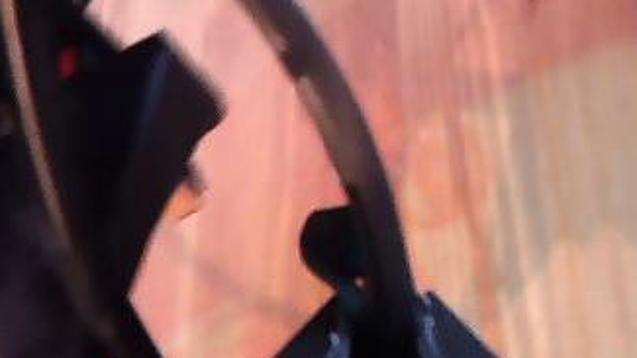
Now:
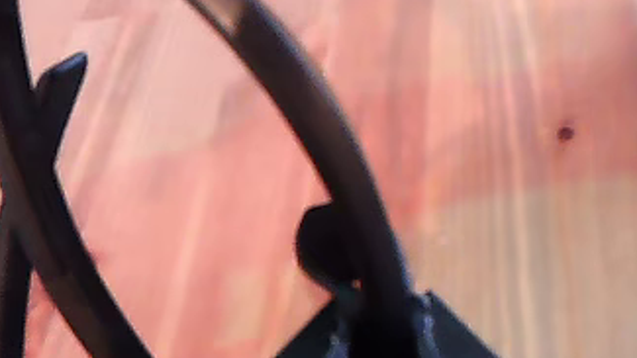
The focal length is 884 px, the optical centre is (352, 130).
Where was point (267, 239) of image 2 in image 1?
[261, 168]
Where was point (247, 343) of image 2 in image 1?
[256, 275]
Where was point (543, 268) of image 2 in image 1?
[526, 141]
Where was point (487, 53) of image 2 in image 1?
out of view
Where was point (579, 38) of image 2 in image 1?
out of view
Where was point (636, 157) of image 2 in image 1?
out of view
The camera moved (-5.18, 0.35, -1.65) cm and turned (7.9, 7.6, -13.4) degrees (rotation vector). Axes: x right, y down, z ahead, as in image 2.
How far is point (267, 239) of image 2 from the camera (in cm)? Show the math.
Same point in image 1: (261, 168)
Lens distortion: small
Without the rotation = (261, 168) rotated by (-7.9, -7.6, 13.4) degrees = (118, 256)
Disparity in x = 118 - 267 = -149 px
Pixels from centre = 118 - 352 = -234 px
Depth = (focal length * move right - pixels from centre * move ahead) / disparity = (884 * (-5.18) - (-234) * (-1.65)) / (-149) = (-4579.12 - 386.1) / (-149) = -4965.22 / (-149) = 33.3 cm
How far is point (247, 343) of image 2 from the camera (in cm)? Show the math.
Same point in image 1: (256, 275)
Lens distortion: small
Without the rotation = (256, 275) rotated by (-7.9, -7.6, 13.4) degrees = (83, 366)
Disparity in x = 83 - 247 = -164 px
Pixels from centre = 83 - 352 = -269 px
Depth = (focal length * move right - pixels from centre * move ahead) / disparity = (884 * (-5.18) - (-269) * (-1.65)) / (-164) = (-4579.12 - 443.85) / (-164) = -5022.97 / (-164) = 30.6 cm
